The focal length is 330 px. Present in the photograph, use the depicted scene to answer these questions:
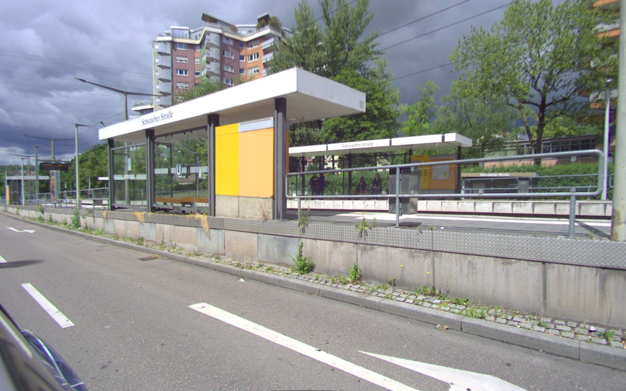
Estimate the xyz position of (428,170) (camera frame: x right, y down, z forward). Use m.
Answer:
(5.62, -1.10, 15.18)

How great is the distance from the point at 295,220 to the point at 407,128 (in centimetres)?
5964

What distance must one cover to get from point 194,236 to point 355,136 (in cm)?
2985

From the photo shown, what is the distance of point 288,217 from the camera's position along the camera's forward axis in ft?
21.3

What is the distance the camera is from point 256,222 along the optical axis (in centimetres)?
659

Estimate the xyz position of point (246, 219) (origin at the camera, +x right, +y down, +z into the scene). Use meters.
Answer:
(-1.30, 0.51, 6.84)

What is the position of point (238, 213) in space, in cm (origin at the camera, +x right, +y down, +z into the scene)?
(-153, 40, 711)

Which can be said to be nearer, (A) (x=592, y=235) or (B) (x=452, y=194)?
(A) (x=592, y=235)

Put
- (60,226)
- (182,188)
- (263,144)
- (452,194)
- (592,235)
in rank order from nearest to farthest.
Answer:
1. (592,235)
2. (452,194)
3. (263,144)
4. (60,226)
5. (182,188)

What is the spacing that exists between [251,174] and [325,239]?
2.31 meters

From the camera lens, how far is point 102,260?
7910 mm

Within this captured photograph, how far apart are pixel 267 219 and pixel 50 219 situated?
1944 cm

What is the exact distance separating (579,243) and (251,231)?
5.18 m

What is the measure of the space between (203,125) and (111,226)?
701 centimetres

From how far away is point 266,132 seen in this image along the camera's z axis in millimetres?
6443

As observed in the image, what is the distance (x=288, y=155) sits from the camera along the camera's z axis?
6.50m

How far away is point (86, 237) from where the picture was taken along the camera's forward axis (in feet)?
41.1

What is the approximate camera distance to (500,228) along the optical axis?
13.7ft

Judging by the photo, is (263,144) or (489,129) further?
(489,129)

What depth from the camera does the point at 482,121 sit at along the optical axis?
36.9 m

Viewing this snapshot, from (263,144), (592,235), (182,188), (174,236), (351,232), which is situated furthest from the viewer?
(182,188)

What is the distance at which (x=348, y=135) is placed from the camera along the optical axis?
35.1 meters

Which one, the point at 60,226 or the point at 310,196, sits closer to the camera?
the point at 310,196
